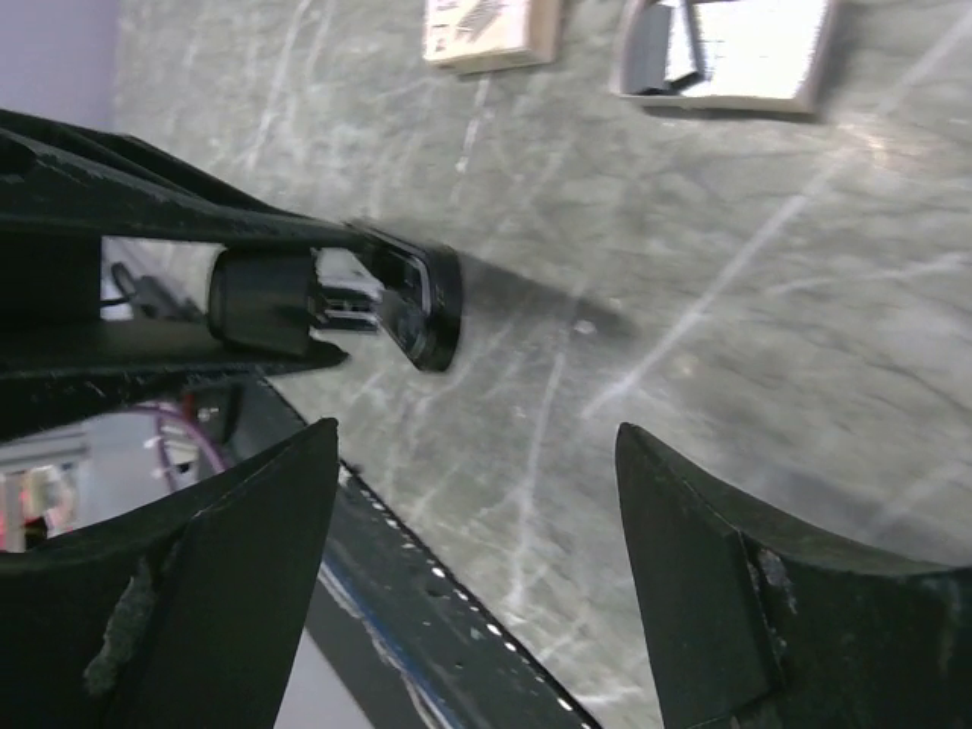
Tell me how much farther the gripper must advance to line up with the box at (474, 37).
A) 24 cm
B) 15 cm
B) 15 cm
